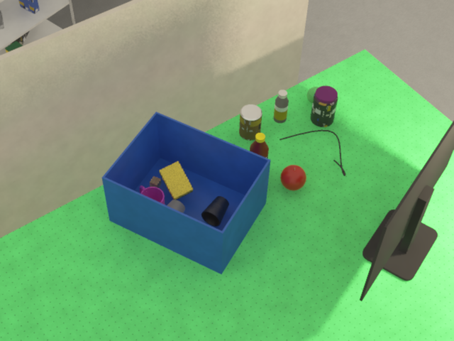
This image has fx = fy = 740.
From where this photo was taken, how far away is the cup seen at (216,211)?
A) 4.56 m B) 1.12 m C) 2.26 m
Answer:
C)
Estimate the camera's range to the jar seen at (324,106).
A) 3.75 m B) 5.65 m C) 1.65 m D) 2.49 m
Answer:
D)
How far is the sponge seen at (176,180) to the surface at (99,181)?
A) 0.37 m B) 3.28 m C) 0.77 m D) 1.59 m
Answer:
C)
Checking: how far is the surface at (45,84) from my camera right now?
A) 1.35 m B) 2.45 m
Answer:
B)
